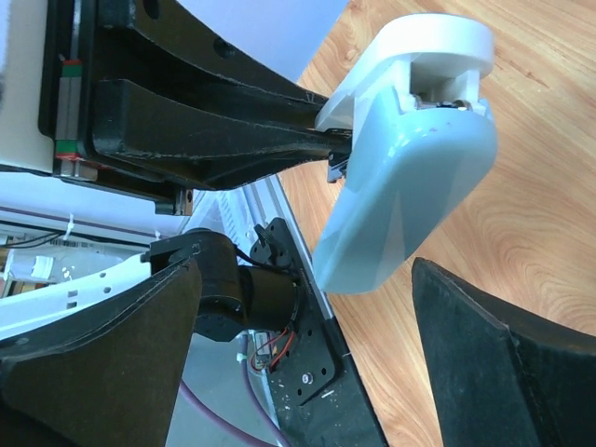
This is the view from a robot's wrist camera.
Taking depth into account, point x=304, y=90 and point x=573, y=215 are 183 millimeters apart.
Taking depth into account, point x=217, y=349 and point x=449, y=253 are 348 millimeters apart.
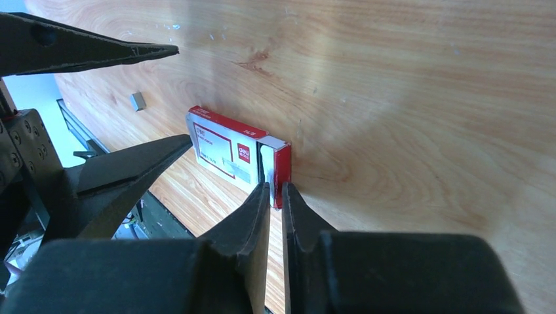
Taking depth into account, point x=153, y=87 and point x=304, y=16 are 169 millimeters apart.
Taking depth into account, point x=76, y=171 and point x=217, y=133 are 87 millimeters apart.
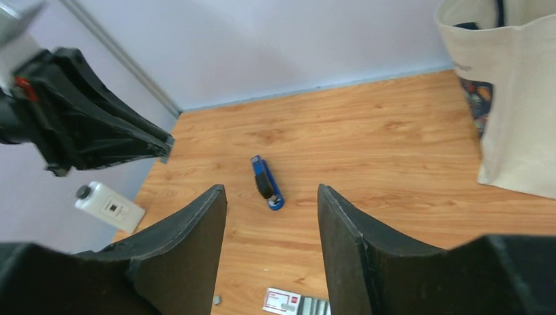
Taking depth into account, point x=204, y=255 and point x=422, y=62 are 740 millimeters apart.
Taking depth into account, point x=302, y=286 and point x=99, y=163 are 398 millimeters apart.
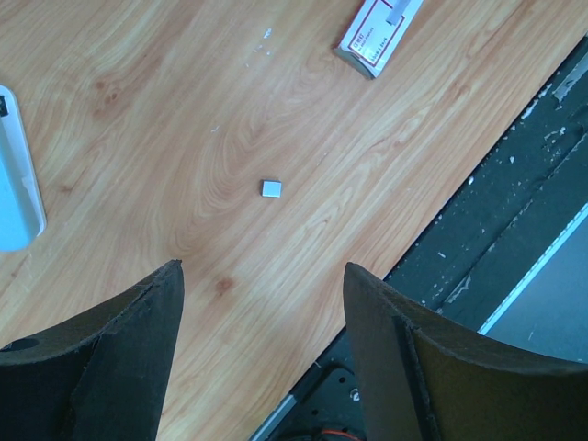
Taking depth into account, point x=91, y=369 and point x=533, y=85 are 410 millimeters apart.
Taking depth into account, point x=79, y=424 and point x=280, y=77 are 279 millimeters apart.
